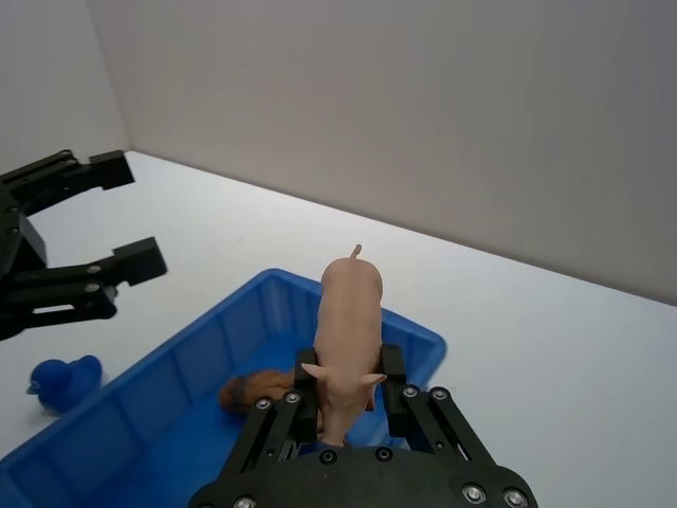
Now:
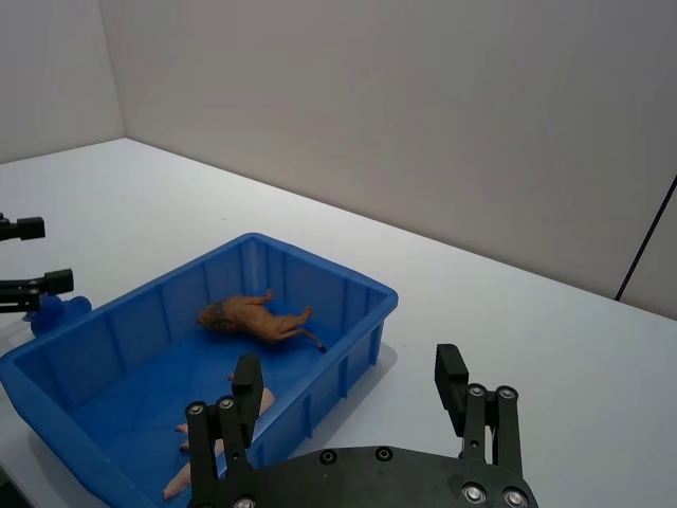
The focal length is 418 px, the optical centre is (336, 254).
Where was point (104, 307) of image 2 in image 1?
[110, 385]
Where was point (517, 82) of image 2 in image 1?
[567, 66]
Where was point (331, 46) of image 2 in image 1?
[343, 39]
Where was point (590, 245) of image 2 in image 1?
[661, 250]
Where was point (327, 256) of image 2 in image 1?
hidden
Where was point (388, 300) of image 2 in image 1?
[436, 350]
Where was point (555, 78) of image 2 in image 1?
[616, 59]
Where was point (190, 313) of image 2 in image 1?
[210, 370]
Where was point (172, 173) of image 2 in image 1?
[181, 188]
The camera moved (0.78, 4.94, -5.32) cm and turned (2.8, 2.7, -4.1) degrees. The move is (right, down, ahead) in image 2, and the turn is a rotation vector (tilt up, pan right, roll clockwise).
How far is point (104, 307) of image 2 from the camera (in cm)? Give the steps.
Same point in image 1: (110, 385)
Lens distortion: small
Without the rotation = (110, 385) rotated by (-2.8, -2.7, 4.1) degrees = (70, 394)
Disparity in y = 394 - 307 = 87 px
Pixels from centre = 394 - 254 = 140 px
Depth = (focal length * move down - pixels from centre * move ahead) / disparity = (418 * 4.94 - 140 * (-5.32)) / 87 = (2064.92 - (-744.8)) / 87 = 2809.72 / 87 = 32.3 cm
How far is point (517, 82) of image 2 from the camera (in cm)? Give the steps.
Same point in image 1: (567, 66)
Lens distortion: small
Without the rotation = (567, 66) rotated by (-2.8, -2.7, 4.1) degrees = (549, 110)
Disparity in x = 549 - 517 = 32 px
Pixels from centre = 549 - 336 = 213 px
Depth = (focal length * move right - pixels from centre * move ahead) / disparity = (418 * 0.78 - 213 * (-5.32)) / 32 = (326.04 - (-1133.16)) / 32 = 1459.2 / 32 = 45.6 cm
